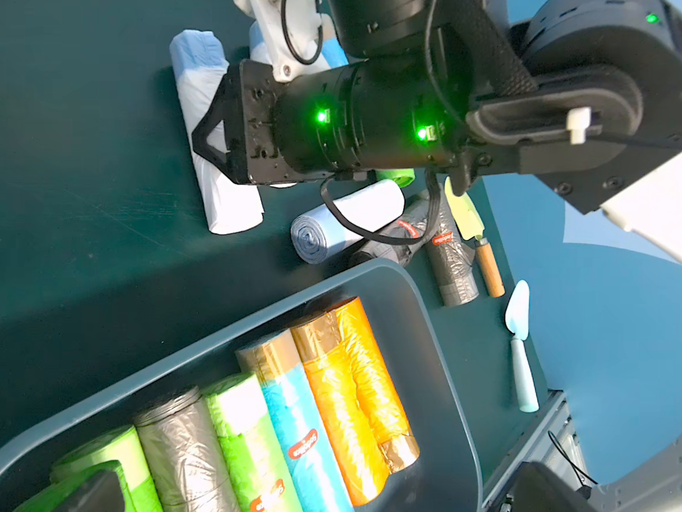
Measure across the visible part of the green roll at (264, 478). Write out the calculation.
Physical span ≈ 3.7 cm
Edge pixels: (234, 489), (288, 470)
Span in pixels = √((288 − 234)² + (489 − 470)²) = 57 px
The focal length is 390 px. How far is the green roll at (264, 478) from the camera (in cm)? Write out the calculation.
Distance from the camera = focal length × physical span ÷ span in pixels = 390 × 3.7 ÷ 57 = 25.3 cm
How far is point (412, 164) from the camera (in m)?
0.193
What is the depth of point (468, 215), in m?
0.614
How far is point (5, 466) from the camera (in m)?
0.157
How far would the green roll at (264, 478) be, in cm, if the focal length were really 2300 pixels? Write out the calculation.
Distance from the camera = focal length × physical span ÷ span in pixels = 2300 × 3.7 ÷ 57 = 149.3 cm
